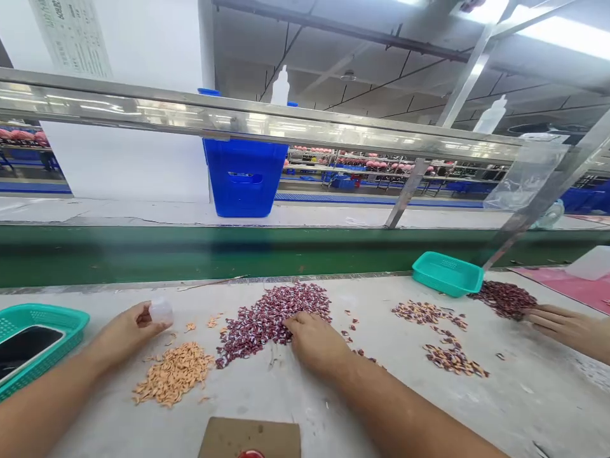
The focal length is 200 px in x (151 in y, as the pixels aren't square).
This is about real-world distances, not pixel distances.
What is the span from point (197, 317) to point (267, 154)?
760mm

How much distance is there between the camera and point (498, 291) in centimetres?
69.6

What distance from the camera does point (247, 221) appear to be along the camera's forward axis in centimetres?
92.2

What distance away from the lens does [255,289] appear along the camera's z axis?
0.491m

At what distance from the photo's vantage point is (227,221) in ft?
2.918

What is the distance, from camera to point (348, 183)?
19.650 feet

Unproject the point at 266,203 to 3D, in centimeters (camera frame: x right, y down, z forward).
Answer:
(-19.2, -16.5, 95.7)

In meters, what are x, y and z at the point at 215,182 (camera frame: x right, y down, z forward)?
(-0.389, -0.267, 0.823)

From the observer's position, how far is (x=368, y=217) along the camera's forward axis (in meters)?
1.238

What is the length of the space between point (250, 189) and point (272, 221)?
8.66 inches

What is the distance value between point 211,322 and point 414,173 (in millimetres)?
1092

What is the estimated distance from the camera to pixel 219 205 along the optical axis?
884 mm

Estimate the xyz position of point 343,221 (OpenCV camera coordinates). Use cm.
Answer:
(19.2, -5.4, 111.6)

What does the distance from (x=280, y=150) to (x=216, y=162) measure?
26.6cm

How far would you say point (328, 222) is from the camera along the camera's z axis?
106.3 centimetres

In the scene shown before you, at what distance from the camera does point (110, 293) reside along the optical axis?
1.278ft
